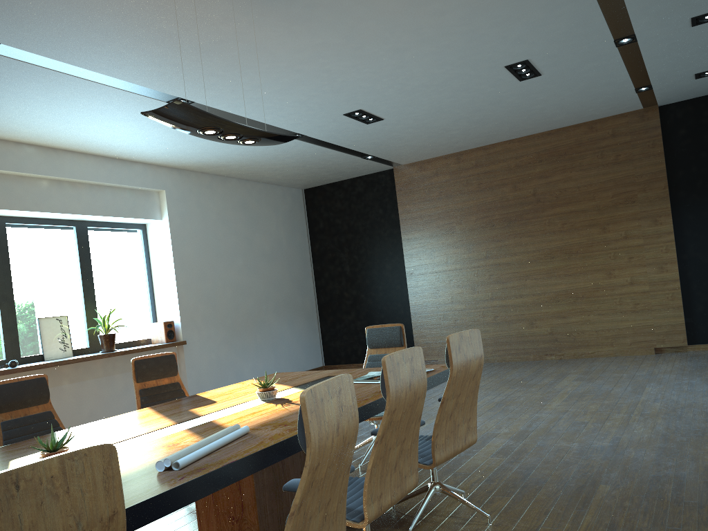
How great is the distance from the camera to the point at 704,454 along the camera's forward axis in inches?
170

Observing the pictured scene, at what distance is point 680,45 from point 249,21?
478cm

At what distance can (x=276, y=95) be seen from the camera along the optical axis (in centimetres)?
675

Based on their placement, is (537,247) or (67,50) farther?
(537,247)

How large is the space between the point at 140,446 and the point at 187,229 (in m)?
7.01

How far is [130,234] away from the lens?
927 centimetres

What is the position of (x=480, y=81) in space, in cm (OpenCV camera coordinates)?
(147, -246, 712)

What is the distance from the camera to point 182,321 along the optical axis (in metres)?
9.30

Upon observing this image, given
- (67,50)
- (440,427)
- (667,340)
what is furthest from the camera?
(667,340)

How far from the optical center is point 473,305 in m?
10.7

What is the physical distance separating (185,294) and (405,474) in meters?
7.07

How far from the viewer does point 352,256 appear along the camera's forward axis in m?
12.0

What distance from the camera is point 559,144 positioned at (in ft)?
32.3

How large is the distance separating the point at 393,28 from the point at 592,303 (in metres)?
6.06

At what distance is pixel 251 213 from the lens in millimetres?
10989

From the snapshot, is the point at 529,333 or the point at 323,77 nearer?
the point at 323,77

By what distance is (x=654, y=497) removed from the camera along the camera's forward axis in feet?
12.0

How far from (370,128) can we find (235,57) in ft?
10.6

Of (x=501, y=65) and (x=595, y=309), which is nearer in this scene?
(x=501, y=65)

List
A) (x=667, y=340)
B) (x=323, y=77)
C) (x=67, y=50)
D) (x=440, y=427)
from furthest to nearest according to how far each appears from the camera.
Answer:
(x=667, y=340)
(x=323, y=77)
(x=67, y=50)
(x=440, y=427)

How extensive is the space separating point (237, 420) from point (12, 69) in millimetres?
4029

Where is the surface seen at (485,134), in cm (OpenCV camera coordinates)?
(208, -252, 967)

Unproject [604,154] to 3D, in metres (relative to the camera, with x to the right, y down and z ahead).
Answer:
(3.90, -2.17, 9.52)
